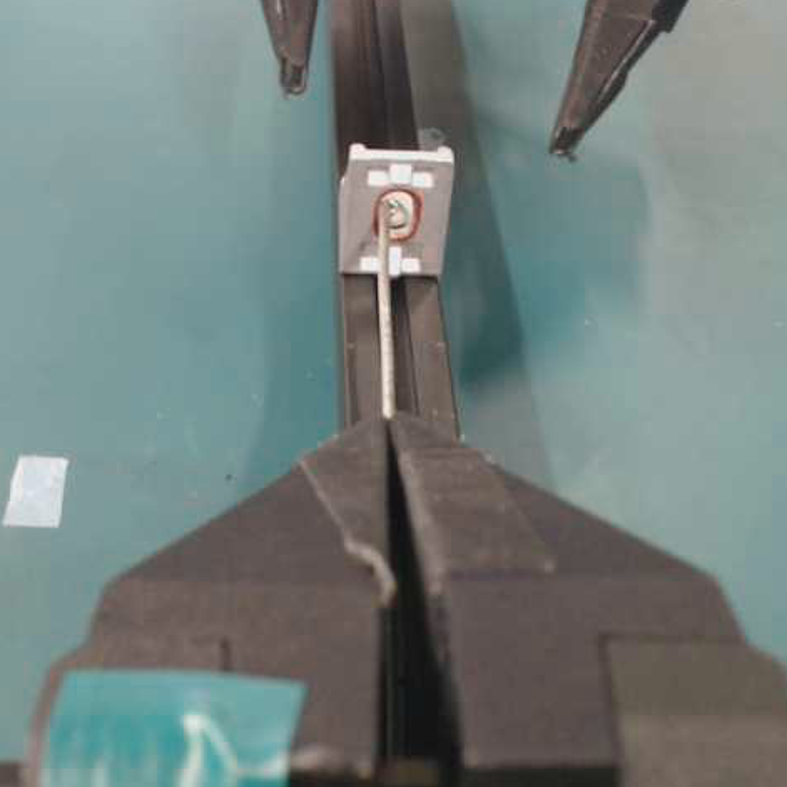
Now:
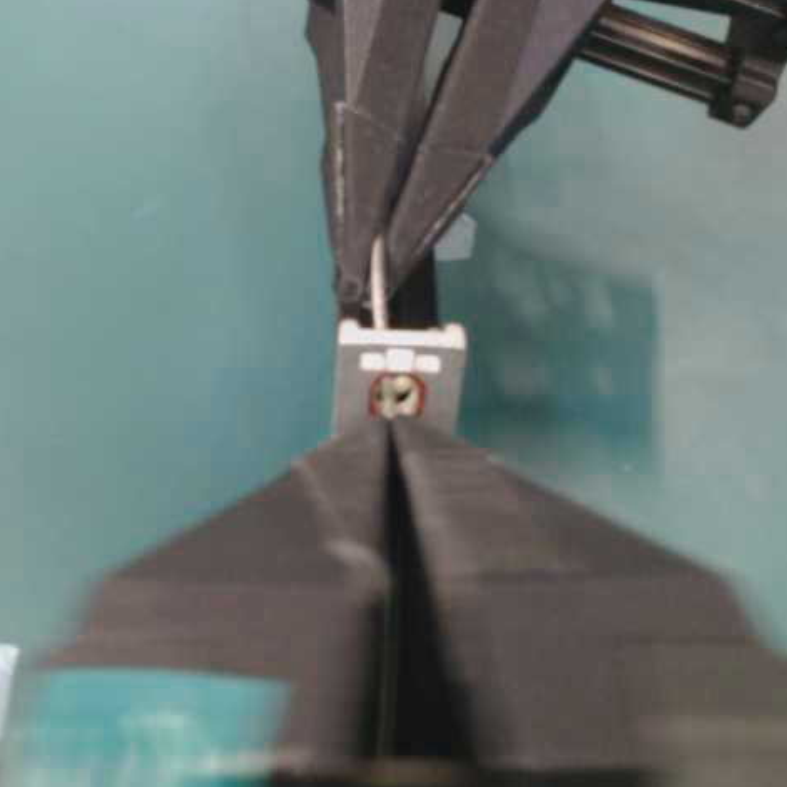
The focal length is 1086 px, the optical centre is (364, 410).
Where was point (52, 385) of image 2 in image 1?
[81, 264]
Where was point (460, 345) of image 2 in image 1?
[450, 160]
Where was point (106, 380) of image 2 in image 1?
[128, 260]
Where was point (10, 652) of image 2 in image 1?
[62, 463]
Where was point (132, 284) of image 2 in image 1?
[146, 187]
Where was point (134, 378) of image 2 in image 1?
[153, 258]
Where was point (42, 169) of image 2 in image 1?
[58, 98]
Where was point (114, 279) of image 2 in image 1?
[129, 183]
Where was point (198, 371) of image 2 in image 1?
[209, 253]
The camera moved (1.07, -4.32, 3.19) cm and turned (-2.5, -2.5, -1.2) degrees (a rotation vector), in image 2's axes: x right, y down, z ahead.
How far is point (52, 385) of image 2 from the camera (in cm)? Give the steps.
Match in image 1: (81, 264)
Lens distortion: small
Without the rotation = (81, 264) rotated by (2.5, 2.5, 1.2) degrees = (133, 212)
Shift in y = 212 − 385 = -173 px
Pixels from centre = 212 − 410 = -198 px
Depth = (focal length × move down − pixels from centre × move ahead) / shift = (1086 × (-4.32) − (-198) × 3.19) / (-173) = (-4691.52 − (-631.62)) / (-173) = -4059.9 / (-173) = 23.5 cm
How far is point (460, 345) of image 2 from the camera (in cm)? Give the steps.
Match in image 1: (450, 160)
Lens distortion: small
Without the rotation = (450, 160) rotated by (2.5, 2.5, 1.2) degrees = (505, 111)
Shift in y = 111 − 345 = -234 px
Pixels from centre = 111 − 410 = -299 px
Depth = (focal length × move down − pixels from centre × move ahead) / shift = (1086 × (-4.32) − (-299) × 3.19) / (-234) = (-4691.52 − (-953.81)) / (-234) = -3737.71 / (-234) = 16.0 cm
